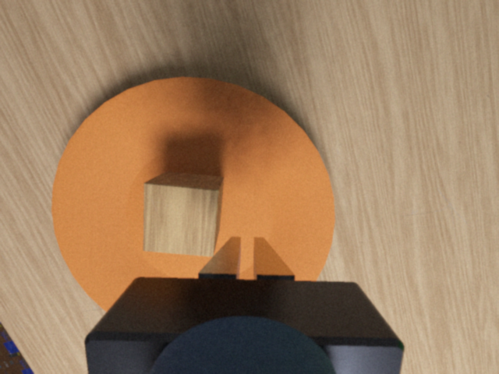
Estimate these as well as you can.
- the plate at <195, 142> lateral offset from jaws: 4 cm to the left
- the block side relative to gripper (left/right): Left
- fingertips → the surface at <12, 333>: 28 cm
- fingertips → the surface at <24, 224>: 22 cm
